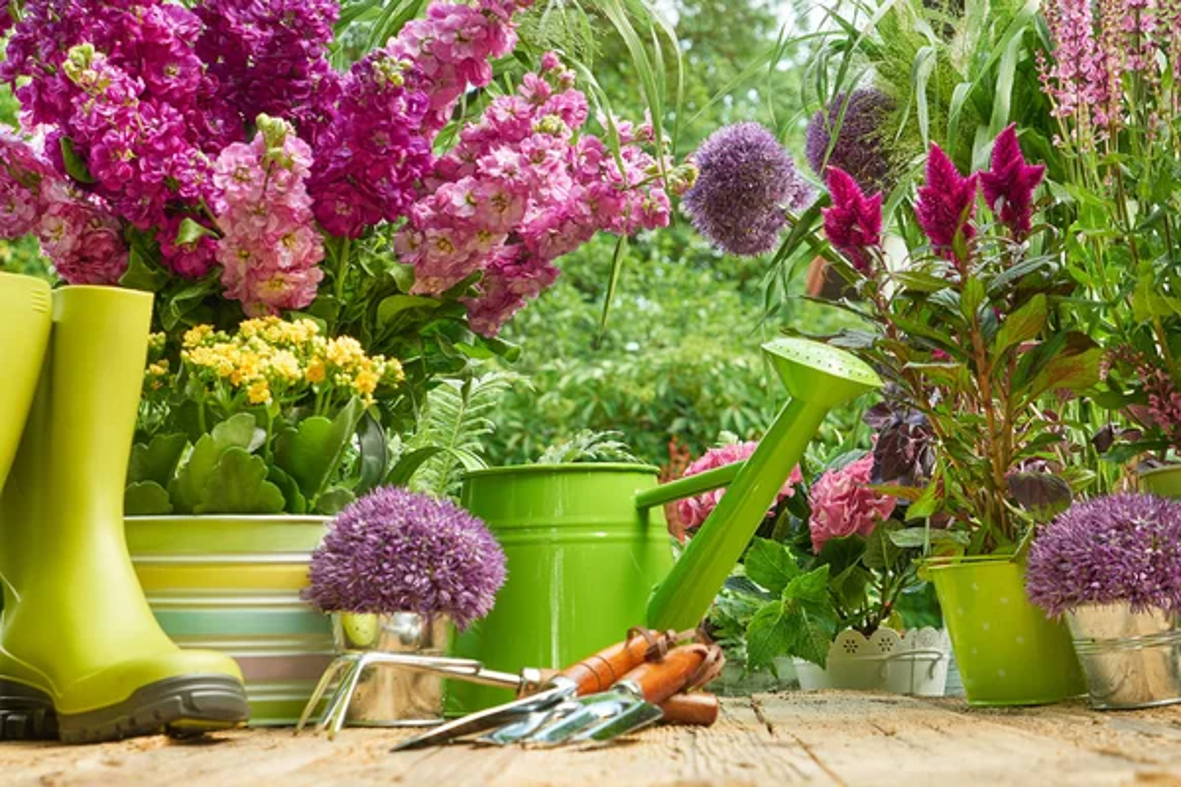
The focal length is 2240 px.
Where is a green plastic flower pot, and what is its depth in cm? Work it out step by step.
Position in the image: (1004, 636)
Edge pixels: (947, 563), (1056, 701)
Apparent size = √((1056 - 947)² + (701 - 563)²) = 176 px
Physical size ≈ 13.2 cm
Depth = focal length × physical size / apparent size = 2240 × 13.2 / 176 = 168.0 cm
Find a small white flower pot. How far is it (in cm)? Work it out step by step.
Position in the image: (882, 664)
Edge pixels: (796, 669), (949, 658)
Apparent size = √((949 - 796)² + (669 - 658)²) = 153 px
Physical size ≈ 13.3 cm
Depth = focal length × physical size / apparent size = 2240 × 13.3 / 153 = 194.7 cm
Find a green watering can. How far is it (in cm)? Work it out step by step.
Position in the image: (624, 532)
Edge pixels: (447, 693), (872, 370)
Apparent size = √((872 - 447)² + (693 - 370)²) = 534 px
Physical size ≈ 39.7 cm
Depth = focal length × physical size / apparent size = 2240 × 39.7 / 534 = 166.5 cm
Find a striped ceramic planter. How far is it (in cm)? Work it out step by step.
Position in the image: (239, 599)
Edge pixels: (168, 518), (313, 687)
Apparent size = √((313 - 168)² + (687 - 518)²) = 223 px
Physical size ≈ 15.8 cm
Depth = focal length × physical size / apparent size = 2240 × 15.8 / 223 = 158.7 cm
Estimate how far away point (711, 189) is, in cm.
205.9
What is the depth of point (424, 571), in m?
1.519
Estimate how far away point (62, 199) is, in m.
1.710
